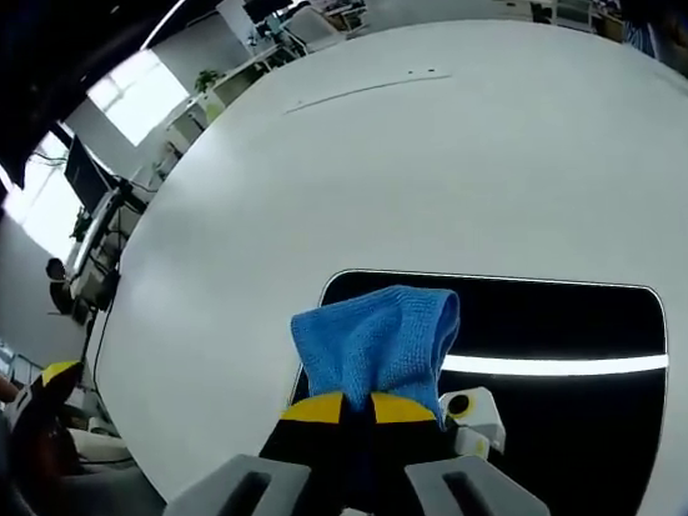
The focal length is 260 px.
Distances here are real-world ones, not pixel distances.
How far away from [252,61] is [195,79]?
1.658 m

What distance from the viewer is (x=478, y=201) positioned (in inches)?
6.67

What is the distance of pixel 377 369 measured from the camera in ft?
0.335

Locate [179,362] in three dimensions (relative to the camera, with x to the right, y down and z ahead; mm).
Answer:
(-163, 100, 207)

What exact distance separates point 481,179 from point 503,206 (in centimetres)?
3.2

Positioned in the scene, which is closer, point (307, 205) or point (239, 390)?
point (239, 390)

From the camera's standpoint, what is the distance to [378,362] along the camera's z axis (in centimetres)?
10.3

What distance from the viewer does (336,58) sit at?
545mm

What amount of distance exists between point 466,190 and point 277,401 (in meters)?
0.201

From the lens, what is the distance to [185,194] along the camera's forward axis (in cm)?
43.0

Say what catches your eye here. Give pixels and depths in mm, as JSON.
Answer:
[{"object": "white table", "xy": [430, 159], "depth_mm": 210}]

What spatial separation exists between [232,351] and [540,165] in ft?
0.961

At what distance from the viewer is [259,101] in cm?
57.3

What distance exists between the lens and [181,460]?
0.149 m

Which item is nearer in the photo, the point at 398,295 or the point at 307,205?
the point at 398,295

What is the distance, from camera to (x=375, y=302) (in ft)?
0.375

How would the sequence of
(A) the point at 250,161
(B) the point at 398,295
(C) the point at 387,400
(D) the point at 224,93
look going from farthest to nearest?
(D) the point at 224,93 → (A) the point at 250,161 → (B) the point at 398,295 → (C) the point at 387,400

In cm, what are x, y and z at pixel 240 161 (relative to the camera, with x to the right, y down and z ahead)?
(-16.1, -15.3, 37.2)
